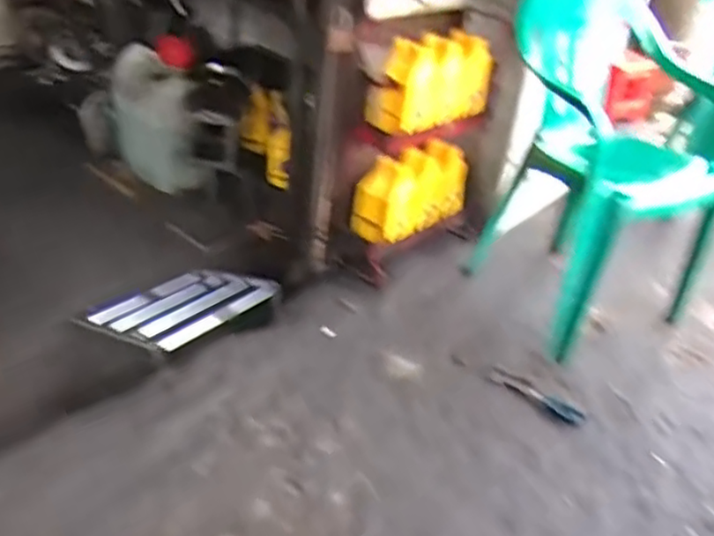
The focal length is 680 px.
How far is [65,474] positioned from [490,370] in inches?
35.36

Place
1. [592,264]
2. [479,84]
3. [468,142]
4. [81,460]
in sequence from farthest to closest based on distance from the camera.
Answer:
[468,142], [479,84], [592,264], [81,460]

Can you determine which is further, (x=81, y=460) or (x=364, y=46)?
(x=364, y=46)

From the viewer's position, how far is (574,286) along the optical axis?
146.8 centimetres

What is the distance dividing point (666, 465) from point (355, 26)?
1161mm

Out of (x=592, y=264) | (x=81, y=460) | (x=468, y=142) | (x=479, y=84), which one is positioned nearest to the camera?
(x=81, y=460)

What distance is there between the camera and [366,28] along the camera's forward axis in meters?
1.544

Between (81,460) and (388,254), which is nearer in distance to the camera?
(81,460)

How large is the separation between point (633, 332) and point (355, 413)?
0.789 metres

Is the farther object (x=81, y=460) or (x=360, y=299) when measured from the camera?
(x=360, y=299)

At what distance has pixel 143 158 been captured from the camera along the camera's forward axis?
2.433 metres

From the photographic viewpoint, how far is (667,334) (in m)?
1.749

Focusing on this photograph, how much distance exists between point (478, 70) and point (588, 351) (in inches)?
28.73

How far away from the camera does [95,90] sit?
267.3 cm

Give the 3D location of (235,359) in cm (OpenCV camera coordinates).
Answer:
(-27.6, 20.8, 153.7)

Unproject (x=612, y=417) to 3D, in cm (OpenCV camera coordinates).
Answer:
(57.3, 33.6, 151.7)

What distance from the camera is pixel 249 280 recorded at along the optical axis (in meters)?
1.882

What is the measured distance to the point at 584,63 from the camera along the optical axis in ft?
5.765

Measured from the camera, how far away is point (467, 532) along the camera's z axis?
121.4 centimetres

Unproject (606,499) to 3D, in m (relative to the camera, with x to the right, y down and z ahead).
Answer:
(0.477, 0.443, 1.293)

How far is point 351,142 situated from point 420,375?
602mm

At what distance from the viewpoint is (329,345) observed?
1.580 meters

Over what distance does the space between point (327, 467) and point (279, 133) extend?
1.287 m
